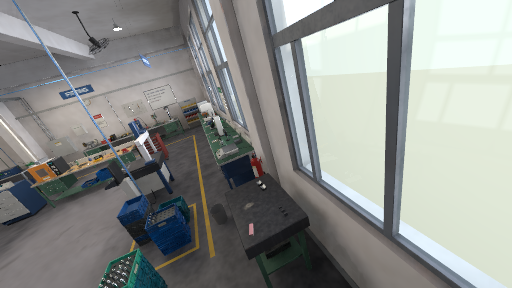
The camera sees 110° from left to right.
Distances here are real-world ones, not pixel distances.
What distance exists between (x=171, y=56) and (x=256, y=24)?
831.6cm

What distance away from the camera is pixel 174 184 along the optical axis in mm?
4674

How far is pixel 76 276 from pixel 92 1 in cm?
572.0

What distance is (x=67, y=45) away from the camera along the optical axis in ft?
18.306

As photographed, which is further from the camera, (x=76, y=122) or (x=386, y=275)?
(x=76, y=122)

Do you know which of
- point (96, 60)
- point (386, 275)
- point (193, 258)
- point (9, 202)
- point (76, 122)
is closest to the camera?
point (386, 275)

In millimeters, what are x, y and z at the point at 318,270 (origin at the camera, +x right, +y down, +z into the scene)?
(695, 1406, 2010)

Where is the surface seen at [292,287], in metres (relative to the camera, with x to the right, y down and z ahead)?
(0.390, 1.533, 1.931)

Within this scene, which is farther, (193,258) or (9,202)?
(9,202)

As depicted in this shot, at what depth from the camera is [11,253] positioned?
3.877 meters

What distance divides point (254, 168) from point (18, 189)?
7135 millimetres

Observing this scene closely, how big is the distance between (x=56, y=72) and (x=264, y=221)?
32.400 ft

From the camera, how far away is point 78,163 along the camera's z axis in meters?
5.663

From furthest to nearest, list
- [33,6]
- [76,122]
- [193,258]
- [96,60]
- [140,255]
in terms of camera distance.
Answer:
[76,122], [96,60], [33,6], [193,258], [140,255]

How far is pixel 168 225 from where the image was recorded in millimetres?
2618

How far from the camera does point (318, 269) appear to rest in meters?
2.018

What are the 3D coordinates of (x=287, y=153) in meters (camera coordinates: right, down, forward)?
(0.357, 0.108, 2.047)

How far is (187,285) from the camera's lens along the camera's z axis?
7.386ft

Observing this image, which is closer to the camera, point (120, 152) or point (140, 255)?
point (140, 255)

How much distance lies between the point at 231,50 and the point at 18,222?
7.892 m

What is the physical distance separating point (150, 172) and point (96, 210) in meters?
2.112

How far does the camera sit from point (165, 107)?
830.4cm

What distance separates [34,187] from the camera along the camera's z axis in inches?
198.44
